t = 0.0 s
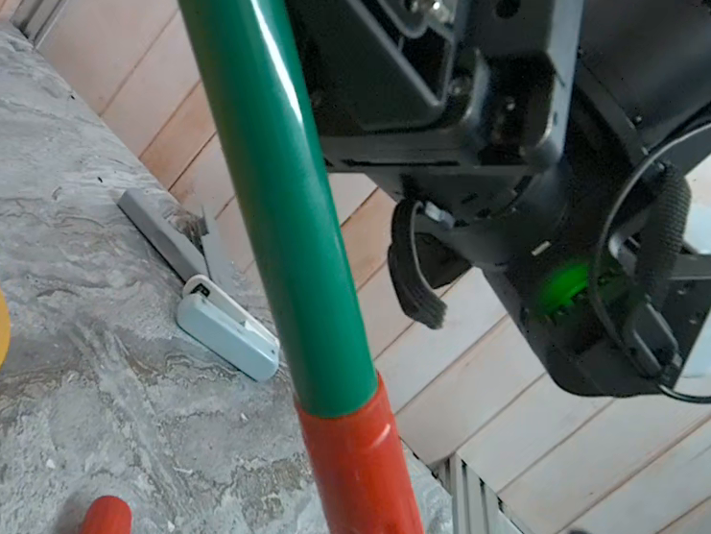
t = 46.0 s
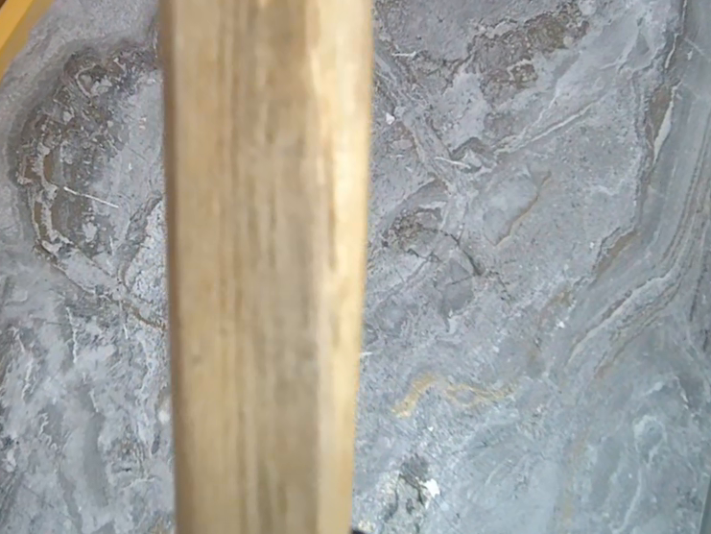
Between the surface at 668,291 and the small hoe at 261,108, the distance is 40.9 cm.
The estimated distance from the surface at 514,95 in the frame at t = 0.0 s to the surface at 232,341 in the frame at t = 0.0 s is 43.9 cm.
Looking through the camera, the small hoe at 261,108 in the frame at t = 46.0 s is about 5.8 cm away.
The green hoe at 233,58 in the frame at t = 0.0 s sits 11.7 cm from the camera.
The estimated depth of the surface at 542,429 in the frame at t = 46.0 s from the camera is 35.7 cm.
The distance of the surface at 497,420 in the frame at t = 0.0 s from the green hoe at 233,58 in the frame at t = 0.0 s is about 74.1 cm.
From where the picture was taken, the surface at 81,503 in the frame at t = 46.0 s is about 25.6 cm away.
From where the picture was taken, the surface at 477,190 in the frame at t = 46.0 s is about 38.0 cm away.
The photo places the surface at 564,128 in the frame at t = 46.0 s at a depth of 42.1 cm.
